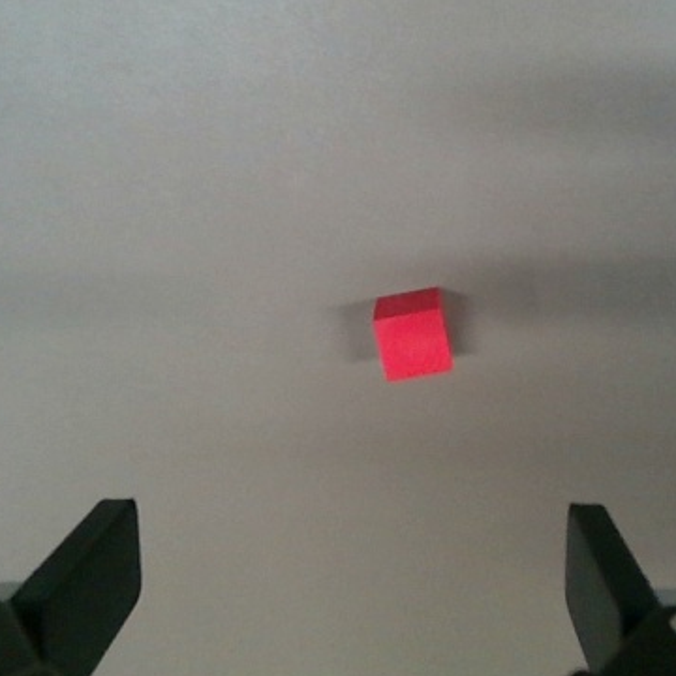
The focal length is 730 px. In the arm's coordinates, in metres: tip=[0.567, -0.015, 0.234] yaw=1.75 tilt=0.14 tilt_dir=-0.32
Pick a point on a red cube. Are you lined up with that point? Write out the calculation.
Red cube: at (410, 335)
Going straight down, the gripper lands at: (406, 317)
Offset right in the image ≈ 0.002 m
Offset up in the image ≈ -0.008 m
Image right, in the arm's axes = (cos(yaw), sin(yaw)) = (cos(1.75), sin(1.75)) = (-0.178, 0.984)
Image up, in the arm's axes = (-sin(yaw), cos(yaw)) = (-0.984, -0.178)
Move = offset right × image right + offset up × image up = 0.002 × (-0.178, 0.984) + (-0.008) × (-0.984, -0.178) = (0.008, 0.003) m
Goal = tip + move = (0.567, -0.015) + (0.008, 0.003) = (0.575, -0.012) m
Length of the move = √(0.008² + 0.003²) = 0.009 m
Lined up (within 0.02 m)? 0.009 < 0.02, so yes
